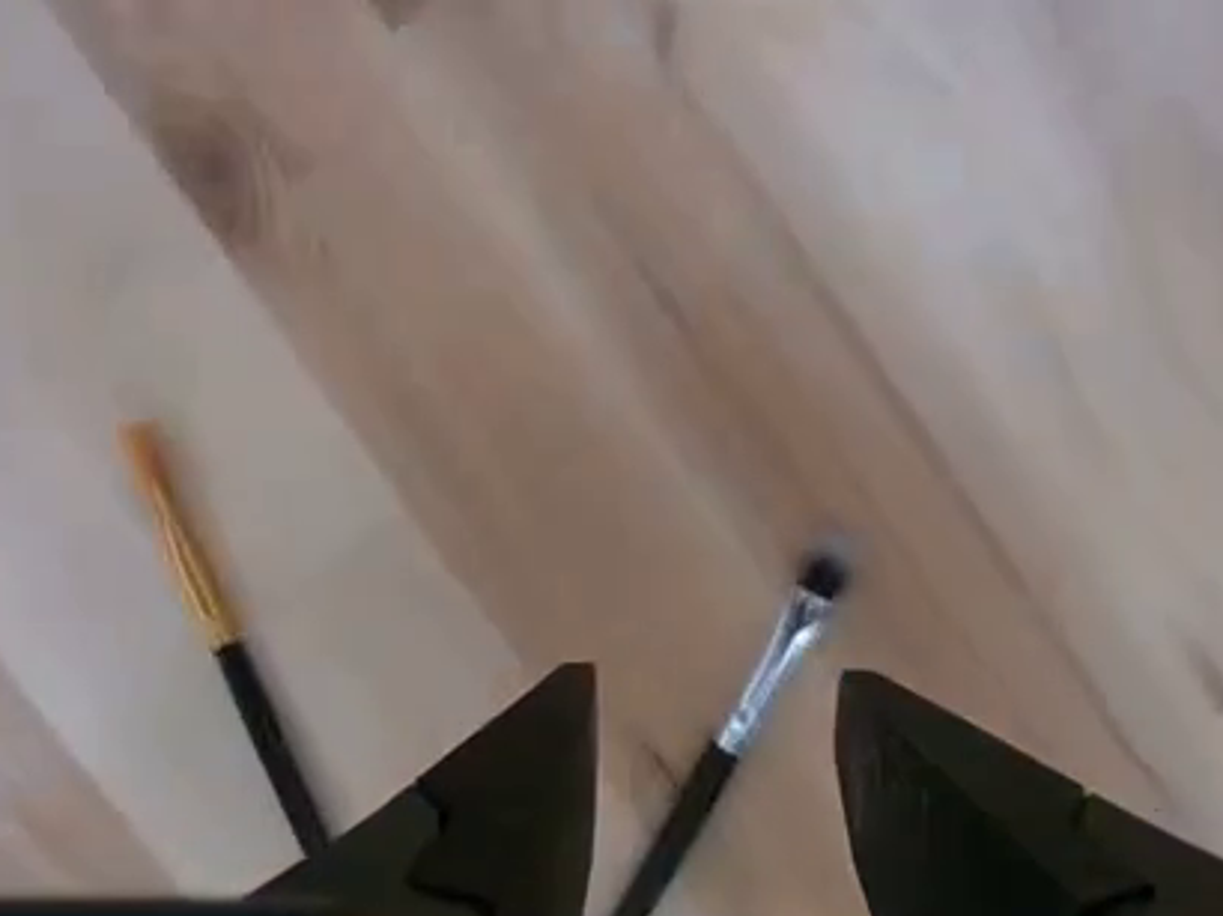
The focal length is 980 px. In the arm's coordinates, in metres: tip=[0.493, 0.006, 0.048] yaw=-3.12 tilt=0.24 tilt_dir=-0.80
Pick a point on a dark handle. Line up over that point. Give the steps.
Dark handle: at (711, 771)
Going straight down, the gripper lands at: (748, 596)
Gap right in the picture: about -0.005 m
Gap up in the picture: about -0.031 m
Picture right, in the arm's axes = (cos(yaw), sin(yaw)) = (cos(-3.12), sin(-3.12)) = (-1.000, -0.022)
Picture up, in the arm's axes = (-sin(yaw), cos(yaw)) = (0.022, -1.000)
Move = gap right * picture right + gap up * picture up = -0.005 * (-1.000, -0.022) + (-0.031) * (0.022, -1.000) = (0.004, 0.031) m
Goal = tip + move = (0.493, 0.006) + (0.004, 0.031) = (0.497, 0.037) m
Length of the move = sqrt(0.004^2 + 0.031^2) = 0.031 m
Lined up to begin with (within 0.02 m)? 0.031 >= 0.02, so no
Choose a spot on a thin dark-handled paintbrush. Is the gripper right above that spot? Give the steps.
Thin dark-handled paintbrush: at (195, 577)
Going straight down, the gripper lands at: (748, 596)
Gap right in the picture: about -0.099 m
Gap up in the picture: about -0.001 m
Picture right, in the arm's axes = (cos(yaw), sin(yaw)) = (cos(-3.12), sin(-3.12)) = (-1.000, -0.022)
Picture up, in the arm's axes = (-sin(yaw), cos(yaw)) = (0.022, -1.000)
Move = gap right * picture right + gap up * picture up = -0.099 * (-1.000, -0.022) + (-0.001) * (0.022, -1.000) = (0.099, 0.003) m
Goal = tip + move = (0.493, 0.006) + (0.099, 0.003) = (0.592, 0.009) m
Length of the move = sqrt(0.099^2 + 0.003^2) = 0.099 m
Lined up (within 0.02 m)? 0.099 >= 0.02, so no
